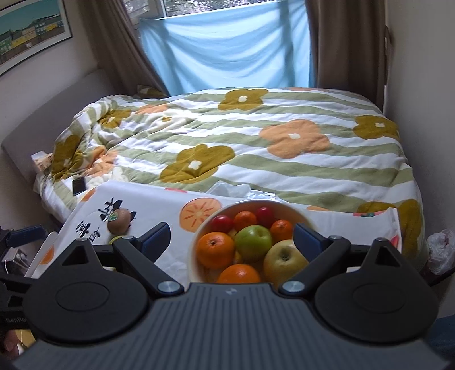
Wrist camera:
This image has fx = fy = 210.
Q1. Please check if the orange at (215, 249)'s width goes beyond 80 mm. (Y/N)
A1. N

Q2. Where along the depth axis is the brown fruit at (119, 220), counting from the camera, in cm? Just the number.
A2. 37.2

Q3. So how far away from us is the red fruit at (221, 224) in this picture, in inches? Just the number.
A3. 12.8

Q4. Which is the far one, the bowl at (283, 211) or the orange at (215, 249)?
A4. bowl

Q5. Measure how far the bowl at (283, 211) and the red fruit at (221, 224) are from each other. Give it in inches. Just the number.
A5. 4.0

